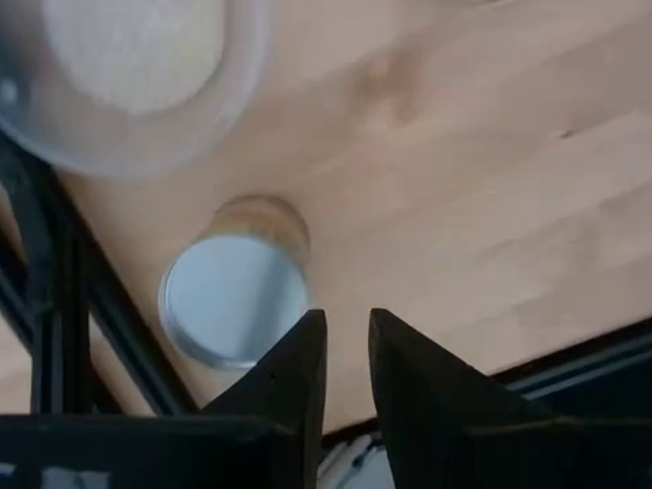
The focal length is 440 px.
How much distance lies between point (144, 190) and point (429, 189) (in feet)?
0.583

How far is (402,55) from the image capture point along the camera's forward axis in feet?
0.829

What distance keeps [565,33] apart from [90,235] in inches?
12.16

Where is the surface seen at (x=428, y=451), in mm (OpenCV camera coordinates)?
(16, 32, 68)

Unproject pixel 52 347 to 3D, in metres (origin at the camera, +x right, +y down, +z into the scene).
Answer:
(-0.149, 0.056, 0.230)

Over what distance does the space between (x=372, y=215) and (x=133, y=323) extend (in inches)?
6.86

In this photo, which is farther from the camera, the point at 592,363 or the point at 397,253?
the point at 592,363

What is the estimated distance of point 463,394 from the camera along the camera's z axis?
6.5 cm

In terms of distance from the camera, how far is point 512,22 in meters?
0.250

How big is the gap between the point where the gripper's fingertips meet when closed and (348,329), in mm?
201

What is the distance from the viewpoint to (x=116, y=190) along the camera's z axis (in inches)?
10.59

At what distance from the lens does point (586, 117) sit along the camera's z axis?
26.9cm

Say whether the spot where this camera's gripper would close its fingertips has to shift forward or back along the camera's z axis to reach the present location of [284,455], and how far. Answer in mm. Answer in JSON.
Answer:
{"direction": "back", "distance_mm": 67}

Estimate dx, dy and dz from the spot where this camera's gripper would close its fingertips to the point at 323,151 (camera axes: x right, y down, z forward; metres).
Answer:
(-0.006, -0.077, 0.158)

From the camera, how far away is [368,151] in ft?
0.882

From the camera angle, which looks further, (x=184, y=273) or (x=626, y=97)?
(x=626, y=97)

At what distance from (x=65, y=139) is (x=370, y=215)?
179mm

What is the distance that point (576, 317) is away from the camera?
1.023ft

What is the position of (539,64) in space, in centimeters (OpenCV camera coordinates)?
(12.3, -10.3, 25.8)

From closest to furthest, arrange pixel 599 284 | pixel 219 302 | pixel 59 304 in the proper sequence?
1. pixel 219 302
2. pixel 59 304
3. pixel 599 284

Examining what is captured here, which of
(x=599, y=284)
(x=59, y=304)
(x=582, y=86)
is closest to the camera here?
(x=59, y=304)

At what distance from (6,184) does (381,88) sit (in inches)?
8.96

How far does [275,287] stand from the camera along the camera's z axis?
0.641ft

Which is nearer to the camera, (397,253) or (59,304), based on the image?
(59,304)

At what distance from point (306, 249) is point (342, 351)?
8.9cm

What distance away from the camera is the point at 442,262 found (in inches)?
11.59

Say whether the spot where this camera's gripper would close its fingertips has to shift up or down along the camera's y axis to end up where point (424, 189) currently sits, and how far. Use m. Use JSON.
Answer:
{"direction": "up", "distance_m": 0.055}
